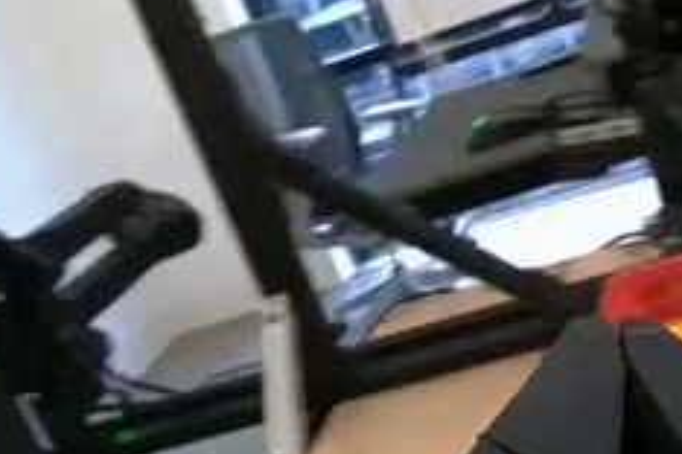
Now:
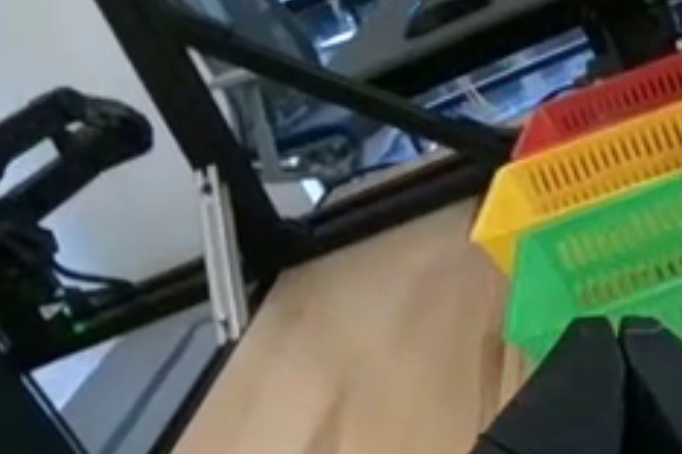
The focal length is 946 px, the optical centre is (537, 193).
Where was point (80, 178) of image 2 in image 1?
[132, 274]
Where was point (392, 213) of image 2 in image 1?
[454, 358]
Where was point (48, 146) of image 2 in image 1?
[104, 241]
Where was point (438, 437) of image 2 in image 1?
out of view
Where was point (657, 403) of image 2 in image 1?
on the gripper
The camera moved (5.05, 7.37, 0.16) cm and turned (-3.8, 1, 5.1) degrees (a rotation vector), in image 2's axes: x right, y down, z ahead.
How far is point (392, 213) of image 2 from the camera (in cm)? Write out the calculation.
Match in image 1: (454, 358)
Lens distortion: small
With the camera's turn undone = (454, 358) rotated by (3.8, -1, -5.1) degrees = (450, 302)
Parallax in y = 302 − 213 = 89 px
Pixels from centre = 302 − 193 = 109 px
Depth = (focal length × move down − pixels from centre × move ahead) / parallax = (946 × 7.37 − 109 × 0.16) / 89 = (6972.02 − 17.44) / 89 = 6954.58 / 89 = 78.1 cm
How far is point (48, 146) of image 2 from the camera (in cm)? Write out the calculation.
Match in image 1: (104, 241)
Lens distortion: small
With the camera's turn undone = (104, 241) rotated by (3.8, -1, -5.1) degrees = (88, 218)
Parallax in y = 218 − 146 = 72 px
Pixels from centre = 218 − 193 = 25 px
Depth = (focal length × move down − pixels from centre × move ahead) / parallax = (946 × 7.37 − 25 × 0.16) / 72 = (6972.02 − 4) / 72 = 6968.02 / 72 = 96.8 cm
